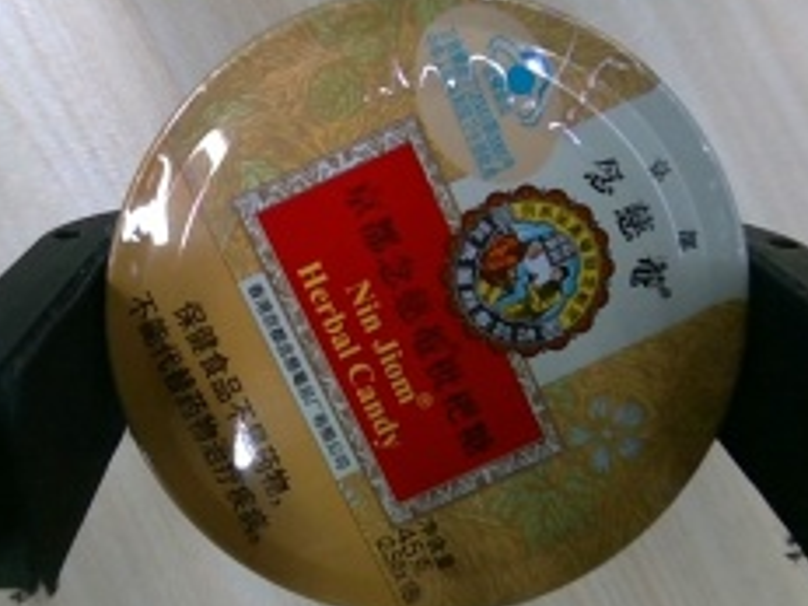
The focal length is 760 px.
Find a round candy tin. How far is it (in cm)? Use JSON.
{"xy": [431, 260], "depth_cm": 7.9}
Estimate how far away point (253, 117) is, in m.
0.079
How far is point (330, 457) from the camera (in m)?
0.082
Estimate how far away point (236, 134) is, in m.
0.079
